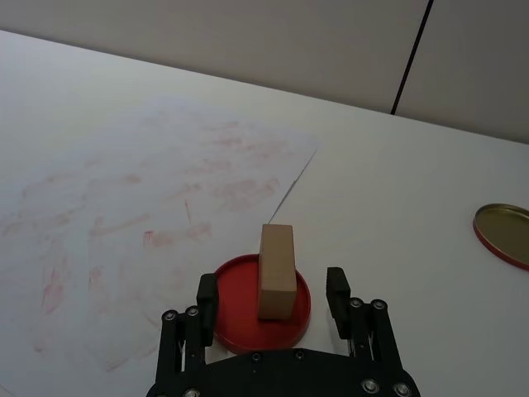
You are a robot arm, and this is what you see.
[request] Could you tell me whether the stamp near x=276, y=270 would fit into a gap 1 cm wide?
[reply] No.
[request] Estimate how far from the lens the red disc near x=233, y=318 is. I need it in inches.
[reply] 7.8
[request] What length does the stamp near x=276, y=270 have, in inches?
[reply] 2.2
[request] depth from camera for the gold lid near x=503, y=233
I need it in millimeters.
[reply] 258
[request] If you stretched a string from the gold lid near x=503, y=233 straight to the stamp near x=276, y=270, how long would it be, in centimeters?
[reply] 20.2
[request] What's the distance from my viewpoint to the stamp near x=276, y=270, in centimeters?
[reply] 18.0
